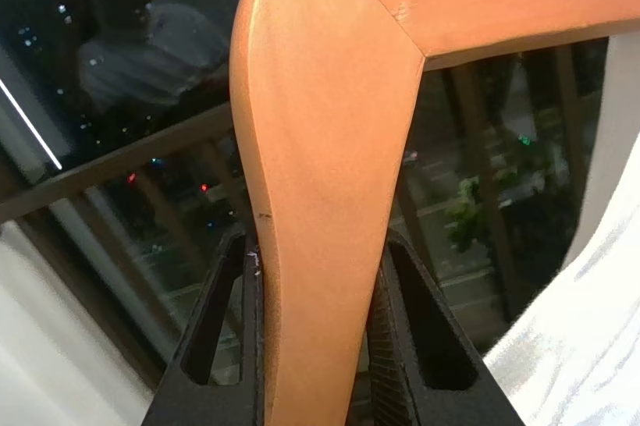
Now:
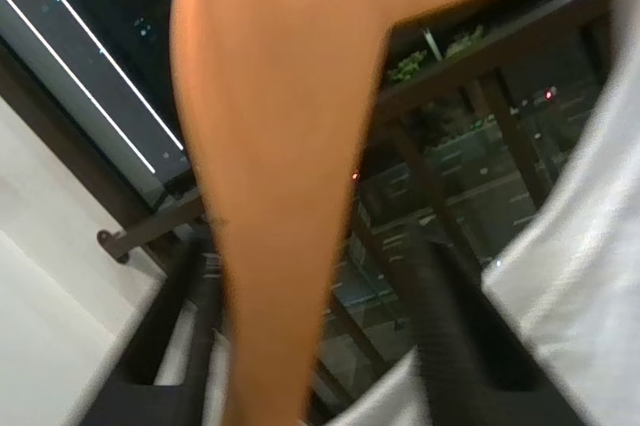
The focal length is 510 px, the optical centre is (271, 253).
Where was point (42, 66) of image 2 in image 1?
out of view
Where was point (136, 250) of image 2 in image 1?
[9, 224]
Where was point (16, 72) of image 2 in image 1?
out of view
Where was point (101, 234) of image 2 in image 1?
out of view
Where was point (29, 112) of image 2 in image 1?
out of view
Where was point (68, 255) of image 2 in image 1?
out of view
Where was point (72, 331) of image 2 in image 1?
out of view
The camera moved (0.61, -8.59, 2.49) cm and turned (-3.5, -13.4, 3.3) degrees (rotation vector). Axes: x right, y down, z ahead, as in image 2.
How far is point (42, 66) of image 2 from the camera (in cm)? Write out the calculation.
In image 1: out of view, so can't triangulate
Depth by eye ~ 87.8 cm
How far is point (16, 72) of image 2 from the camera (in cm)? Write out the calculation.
In image 1: out of view, so can't triangulate
Depth by eye ~ 86.4 cm
